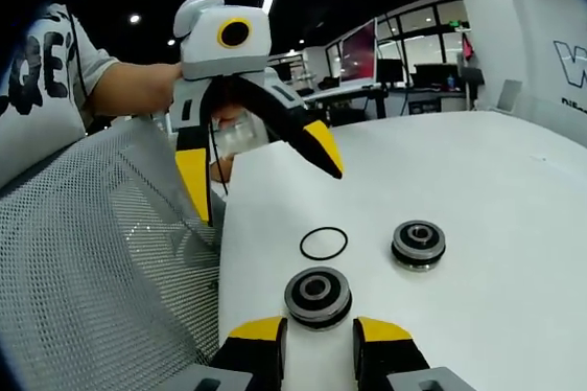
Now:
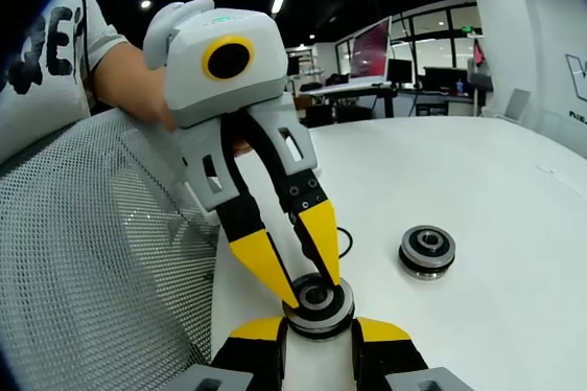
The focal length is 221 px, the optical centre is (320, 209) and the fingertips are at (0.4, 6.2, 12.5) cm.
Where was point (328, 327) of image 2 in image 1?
[327, 315]
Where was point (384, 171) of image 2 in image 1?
[377, 171]
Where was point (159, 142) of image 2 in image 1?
[159, 156]
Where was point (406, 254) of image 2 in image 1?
[398, 248]
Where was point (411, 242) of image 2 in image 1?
[401, 236]
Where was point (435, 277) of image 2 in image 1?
[427, 269]
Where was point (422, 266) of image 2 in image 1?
[414, 258]
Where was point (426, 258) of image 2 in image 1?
[418, 251]
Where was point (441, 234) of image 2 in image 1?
[430, 227]
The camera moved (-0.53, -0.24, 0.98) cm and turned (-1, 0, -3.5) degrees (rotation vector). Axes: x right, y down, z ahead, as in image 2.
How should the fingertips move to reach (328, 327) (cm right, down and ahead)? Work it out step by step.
Match in image 1: (327, 315)
Lens distortion: too large to triangulate
Estimated depth ≈ 10.6 cm
Right of the camera ≈ 0.4 cm
Down from the camera ≈ 6.3 cm
Offset = (right, down, depth) - fingertips = (0.4, 6.3, 10.6) - (0.4, 6.2, 12.5) = (0.0, 0.1, -1.9) cm
If I closed now, would that point be between the fingertips? yes
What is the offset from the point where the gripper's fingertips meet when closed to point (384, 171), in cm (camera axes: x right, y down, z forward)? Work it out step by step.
Match in image 1: (377, 171)
Lens distortion: small
Without the rotation = (377, 171) rotated by (1, 0, 3.5) degrees = (380, 171)
Shift in x = 380 - 384 = -4 px, too small to triangulate
Estimated depth ≈ 29.5 cm
Right of the camera ≈ 9.0 cm
Down from the camera ≈ -5.2 cm
Offset = (right, down, depth) - fingertips = (9.0, -5.2, 29.5) - (0.4, 6.2, 12.5) = (8.6, -11.4, 17.0) cm
If I closed now, would that point be between the fingertips? no
